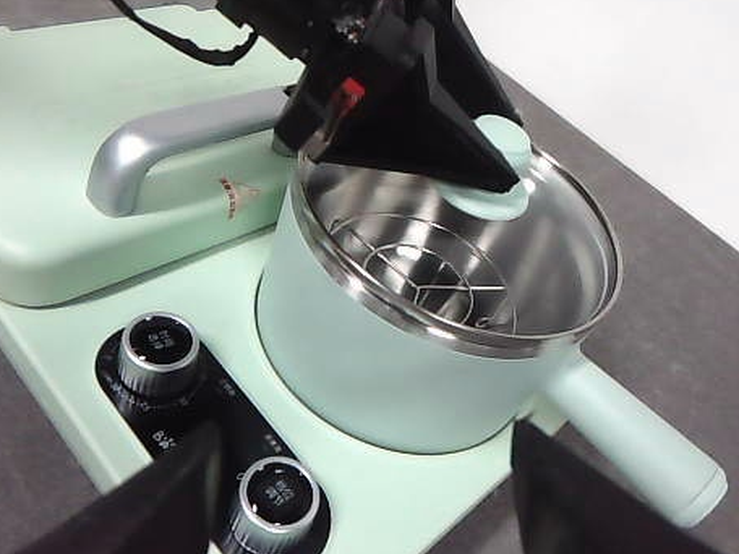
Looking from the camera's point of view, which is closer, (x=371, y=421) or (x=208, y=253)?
(x=371, y=421)

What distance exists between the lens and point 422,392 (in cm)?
30.7

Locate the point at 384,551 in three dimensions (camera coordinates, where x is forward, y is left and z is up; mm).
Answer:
(307, -6, -115)

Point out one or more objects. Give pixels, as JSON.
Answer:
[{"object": "wire rack", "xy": [427, 276]}]

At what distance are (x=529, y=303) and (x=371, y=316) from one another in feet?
0.371

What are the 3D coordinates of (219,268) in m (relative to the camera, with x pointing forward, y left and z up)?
(0.381, 0.078, 0.005)

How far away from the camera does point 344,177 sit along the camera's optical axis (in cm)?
36.1

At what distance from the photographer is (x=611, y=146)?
718 millimetres

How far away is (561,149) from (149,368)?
49.7 cm

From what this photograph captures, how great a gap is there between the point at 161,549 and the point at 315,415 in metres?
0.248

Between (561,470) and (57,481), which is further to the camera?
(57,481)

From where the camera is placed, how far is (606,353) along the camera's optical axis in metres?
0.517

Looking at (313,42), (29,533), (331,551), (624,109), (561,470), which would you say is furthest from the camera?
(624,109)

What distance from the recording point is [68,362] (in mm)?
318

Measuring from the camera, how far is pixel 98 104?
1.267 feet

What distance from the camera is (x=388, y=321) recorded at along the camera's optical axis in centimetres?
28.5

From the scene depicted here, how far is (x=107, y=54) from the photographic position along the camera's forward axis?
0.419 meters

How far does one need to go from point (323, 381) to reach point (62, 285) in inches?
4.89
